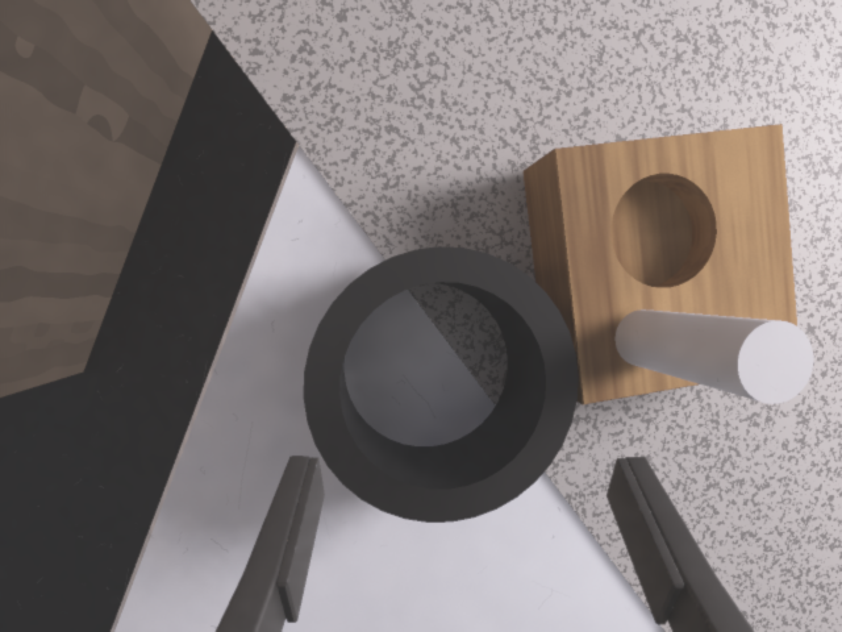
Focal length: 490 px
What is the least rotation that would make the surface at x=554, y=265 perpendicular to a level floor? roughly 0 degrees
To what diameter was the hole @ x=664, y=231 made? roughly 46 mm
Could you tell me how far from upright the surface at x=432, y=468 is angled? roughly 0 degrees
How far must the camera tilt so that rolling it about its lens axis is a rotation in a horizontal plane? roughly 8 degrees
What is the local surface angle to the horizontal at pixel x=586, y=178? roughly 0 degrees
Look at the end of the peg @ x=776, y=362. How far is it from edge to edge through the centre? roughly 23 mm
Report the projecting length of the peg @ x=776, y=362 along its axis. roughly 64 mm
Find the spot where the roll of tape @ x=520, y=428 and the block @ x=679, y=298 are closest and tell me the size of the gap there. roughly 6 mm
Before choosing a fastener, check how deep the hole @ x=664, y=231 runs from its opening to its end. roughly 15 mm
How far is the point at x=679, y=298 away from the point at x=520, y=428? roughly 84 mm
